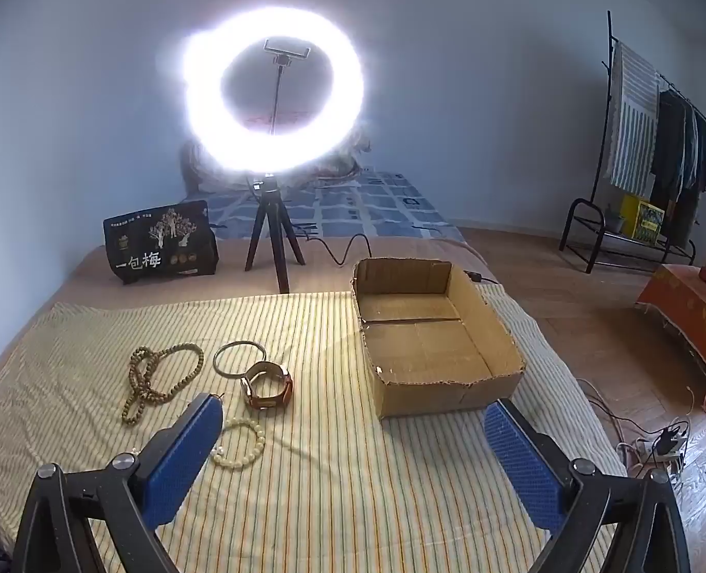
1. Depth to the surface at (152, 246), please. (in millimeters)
513 mm
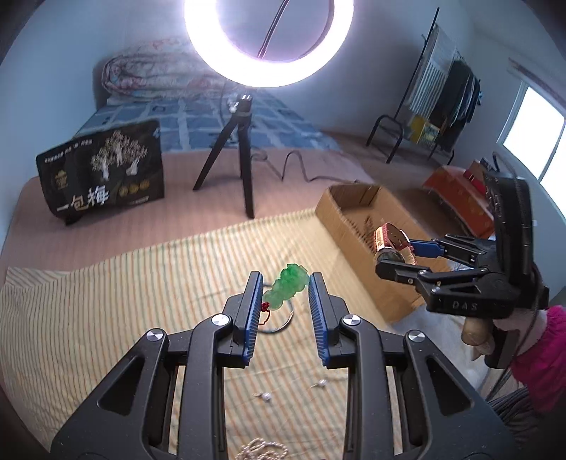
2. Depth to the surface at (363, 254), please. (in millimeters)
306 mm
